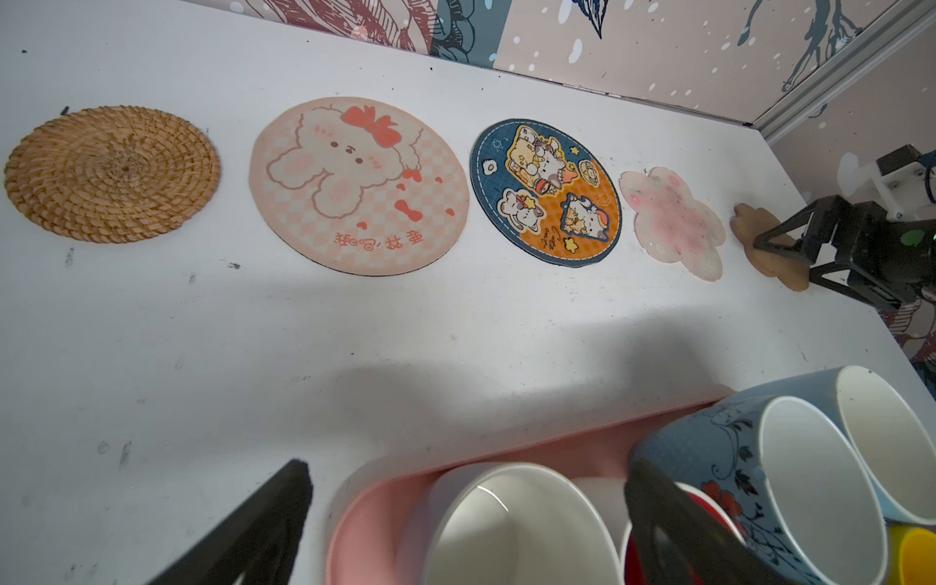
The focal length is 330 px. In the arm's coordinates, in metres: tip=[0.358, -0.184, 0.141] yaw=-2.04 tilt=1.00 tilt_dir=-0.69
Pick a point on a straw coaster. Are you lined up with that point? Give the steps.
Straw coaster: at (112, 173)
Where the gripper would land if lowered straight down: (401, 473)
Offset right in the image ≈ -0.206 m
Offset up in the image ≈ 0.163 m
Image right, in the arm's axes = (cos(yaw), sin(yaw)) = (cos(-2.04), sin(-2.04)) = (-0.452, -0.892)
Image up, in the arm's axes = (-sin(yaw), cos(yaw)) = (0.892, -0.452)
Move = offset right * image right + offset up * image up = -0.206 * (-0.452, -0.892) + 0.163 * (0.892, -0.452) = (0.239, 0.110) m
Target = tip + move = (0.358, -0.184) + (0.239, 0.110) = (0.597, -0.074) m
Distance to move = sqrt(0.239^2 + 0.110^2) = 0.263 m
Lined up (within 0.02 m)? 0.263 >= 0.02, so no
